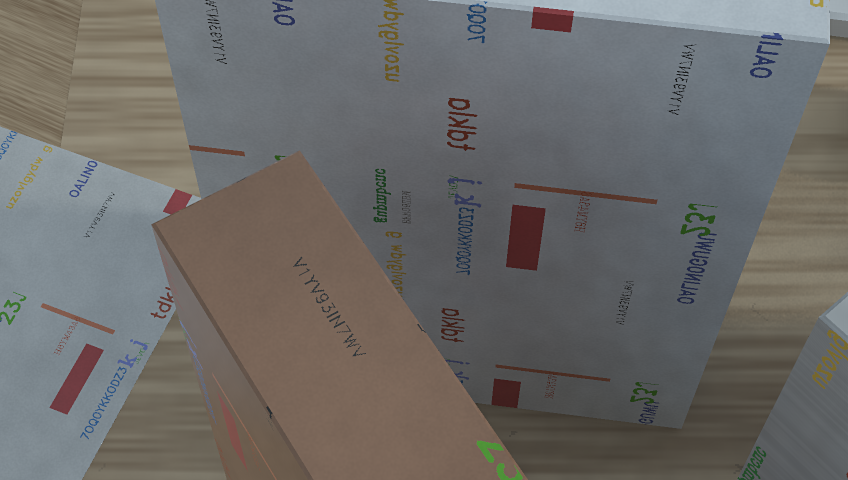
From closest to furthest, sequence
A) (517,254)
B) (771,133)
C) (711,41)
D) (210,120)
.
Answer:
(711,41)
(771,133)
(210,120)
(517,254)

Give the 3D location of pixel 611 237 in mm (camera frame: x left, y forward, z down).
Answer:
(-51, 408, -1)

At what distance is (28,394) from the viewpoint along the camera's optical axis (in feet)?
1.69

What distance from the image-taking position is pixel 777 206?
1.821ft

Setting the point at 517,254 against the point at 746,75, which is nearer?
the point at 746,75

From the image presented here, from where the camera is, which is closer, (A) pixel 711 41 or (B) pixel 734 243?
(A) pixel 711 41

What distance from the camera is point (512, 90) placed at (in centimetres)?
35.7

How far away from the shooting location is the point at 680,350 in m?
0.46

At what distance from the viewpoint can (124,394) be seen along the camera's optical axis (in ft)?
1.69

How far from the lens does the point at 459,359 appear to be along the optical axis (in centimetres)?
48.6

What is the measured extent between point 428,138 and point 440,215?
0.04 meters

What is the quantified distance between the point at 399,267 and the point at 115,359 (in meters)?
0.14

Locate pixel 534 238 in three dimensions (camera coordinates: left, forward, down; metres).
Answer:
(-0.031, 0.414, 0.000)

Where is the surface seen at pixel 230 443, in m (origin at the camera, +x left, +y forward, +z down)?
(0.050, 0.390, 0.053)

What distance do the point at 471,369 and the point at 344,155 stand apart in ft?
0.41

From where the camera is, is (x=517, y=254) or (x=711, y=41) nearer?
(x=711, y=41)

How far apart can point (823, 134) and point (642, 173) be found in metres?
0.22

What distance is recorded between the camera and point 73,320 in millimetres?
529

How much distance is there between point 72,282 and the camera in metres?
0.54

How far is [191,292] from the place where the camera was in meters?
0.32

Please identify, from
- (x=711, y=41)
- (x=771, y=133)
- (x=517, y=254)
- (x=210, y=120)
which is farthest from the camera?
(x=517, y=254)

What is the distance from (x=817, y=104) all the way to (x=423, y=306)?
0.21 meters

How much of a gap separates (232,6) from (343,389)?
0.10 m
